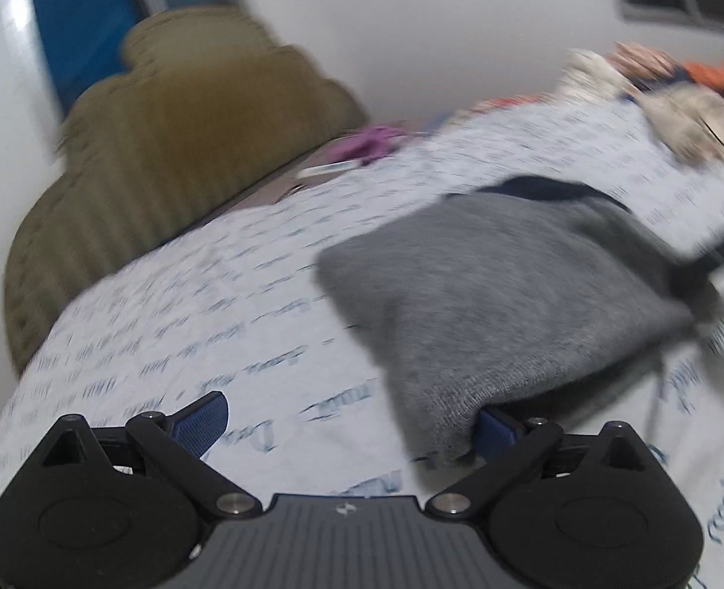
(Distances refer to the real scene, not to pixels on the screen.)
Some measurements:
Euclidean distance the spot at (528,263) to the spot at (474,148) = 48.6 cm.
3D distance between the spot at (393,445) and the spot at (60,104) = 120.1 cm.
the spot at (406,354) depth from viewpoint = 18.3 cm.
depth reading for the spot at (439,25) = 165.0 cm.
